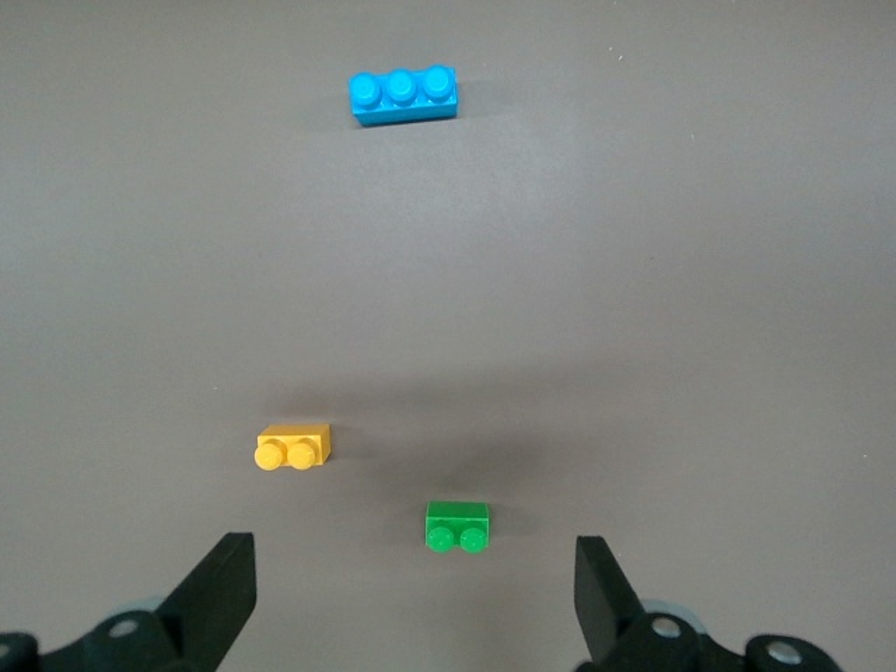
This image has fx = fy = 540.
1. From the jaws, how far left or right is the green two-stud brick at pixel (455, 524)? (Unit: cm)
Should be 1.3 cm to the right.
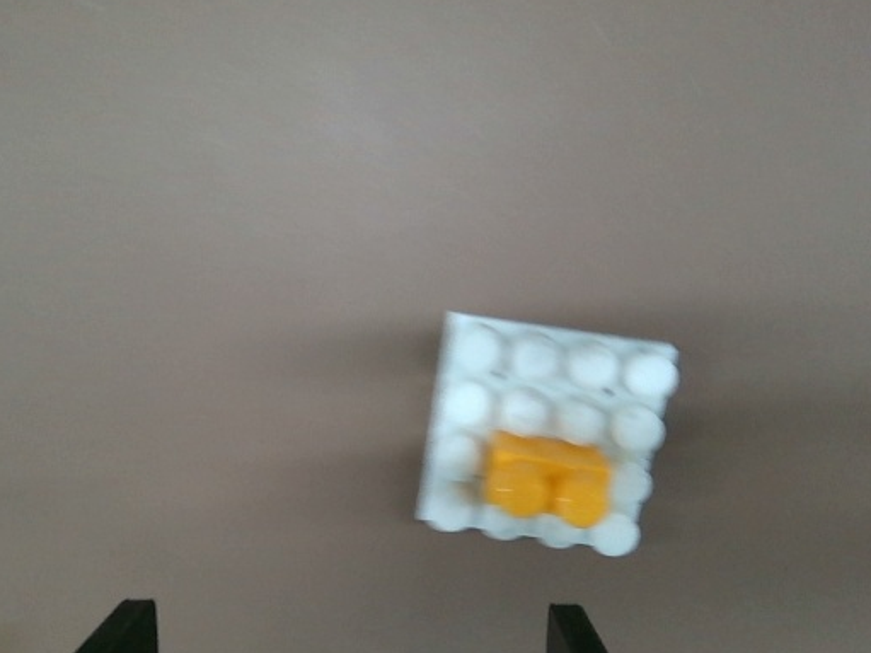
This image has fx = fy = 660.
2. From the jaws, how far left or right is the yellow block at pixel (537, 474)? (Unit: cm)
Should be 8.2 cm to the right.
